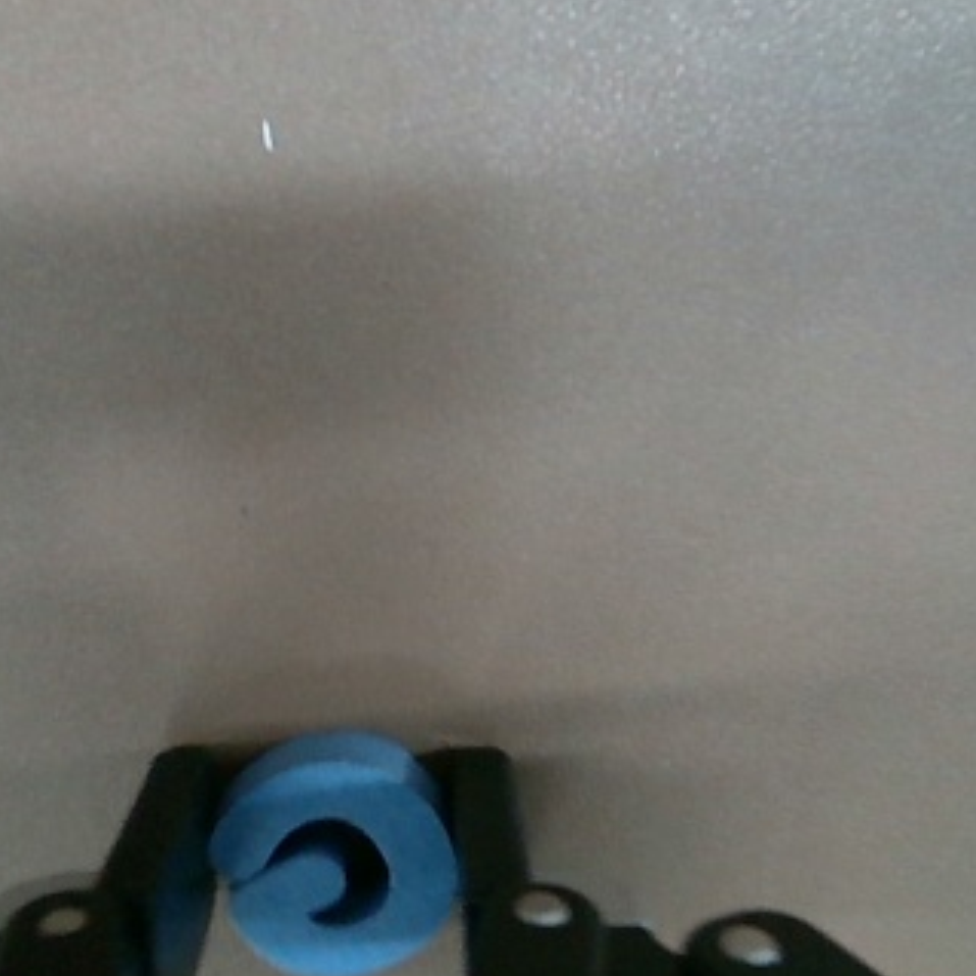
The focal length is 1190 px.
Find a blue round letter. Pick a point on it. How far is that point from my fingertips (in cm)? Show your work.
Where the fingertips would meet: at (329, 815), depth ≈ 16.4 cm
Blue round letter: at (328, 858), depth ≈ 14.9 cm
Forward = object depth − fingertip depth = 14.9 − 16.4 = -1.5 cm
Right of the fingertips ≈ 0.1 cm
Down from the fingertips ≈ 0.0 cm
Straight-line distance = √(forward² + right² + down²) = √((-1.5)² + 0.1² + 0.0²) = 1.5 cm
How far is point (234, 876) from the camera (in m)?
0.149
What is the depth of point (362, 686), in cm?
15.4
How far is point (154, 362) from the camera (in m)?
0.145
